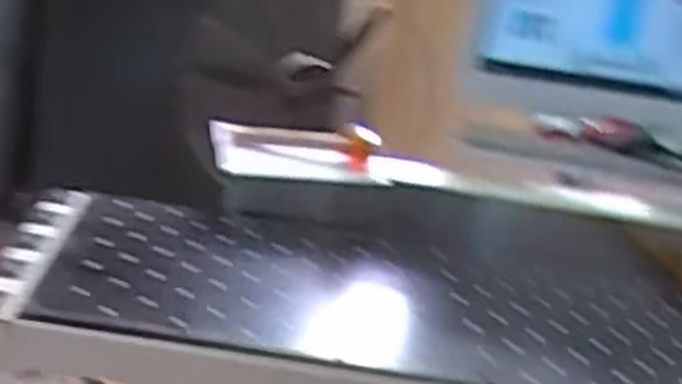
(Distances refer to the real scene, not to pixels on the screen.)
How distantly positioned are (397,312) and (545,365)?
34.6 centimetres

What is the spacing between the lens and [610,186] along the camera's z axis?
1849 millimetres

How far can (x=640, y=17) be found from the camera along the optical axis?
1.851 m

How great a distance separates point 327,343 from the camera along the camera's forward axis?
5.597 feet

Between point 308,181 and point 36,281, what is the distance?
0.537m

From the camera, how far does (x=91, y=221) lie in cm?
157.4

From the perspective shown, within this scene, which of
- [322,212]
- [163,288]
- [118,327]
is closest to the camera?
[118,327]

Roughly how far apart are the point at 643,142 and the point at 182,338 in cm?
105.6

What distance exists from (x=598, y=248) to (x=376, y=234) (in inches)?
16.11

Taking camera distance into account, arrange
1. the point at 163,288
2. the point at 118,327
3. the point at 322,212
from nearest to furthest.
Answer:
the point at 118,327 → the point at 163,288 → the point at 322,212

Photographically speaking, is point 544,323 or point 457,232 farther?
point 457,232

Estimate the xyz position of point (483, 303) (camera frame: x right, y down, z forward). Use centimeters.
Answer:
(23.4, 18.4, 159.5)

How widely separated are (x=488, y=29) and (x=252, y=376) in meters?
0.957

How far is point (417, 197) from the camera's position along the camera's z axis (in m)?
1.793

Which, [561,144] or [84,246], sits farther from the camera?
[561,144]

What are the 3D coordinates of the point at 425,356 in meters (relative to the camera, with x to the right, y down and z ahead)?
(0.146, 0.289, 1.689)

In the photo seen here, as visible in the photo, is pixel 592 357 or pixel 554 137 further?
pixel 554 137

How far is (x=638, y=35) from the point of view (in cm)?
186.8

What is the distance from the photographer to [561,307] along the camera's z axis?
5.096 feet

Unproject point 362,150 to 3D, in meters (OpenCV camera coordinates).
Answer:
(0.039, -0.080, 1.796)

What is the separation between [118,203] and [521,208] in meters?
0.767

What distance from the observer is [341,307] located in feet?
5.469

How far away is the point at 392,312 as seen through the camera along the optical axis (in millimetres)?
1670
